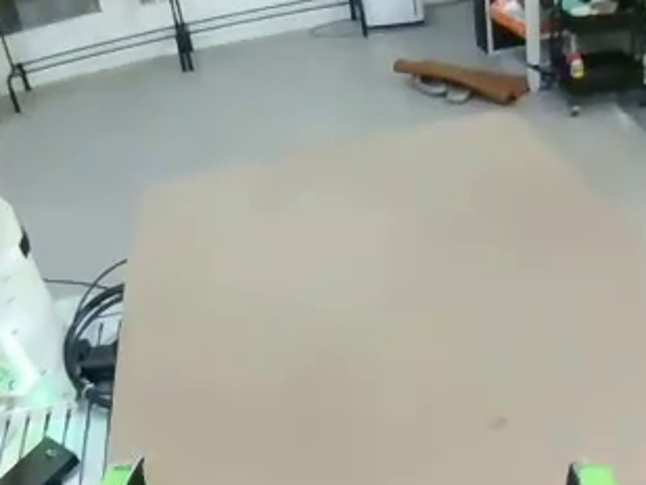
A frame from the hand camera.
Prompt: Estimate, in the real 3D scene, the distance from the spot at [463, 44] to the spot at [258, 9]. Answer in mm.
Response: 1245

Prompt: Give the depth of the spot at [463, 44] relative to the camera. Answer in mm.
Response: 3836

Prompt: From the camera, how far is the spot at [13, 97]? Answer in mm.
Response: 4225

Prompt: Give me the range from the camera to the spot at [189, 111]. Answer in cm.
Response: 360.6

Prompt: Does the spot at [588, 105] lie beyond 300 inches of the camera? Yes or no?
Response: No

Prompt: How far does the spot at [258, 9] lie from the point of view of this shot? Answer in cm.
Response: 430.0

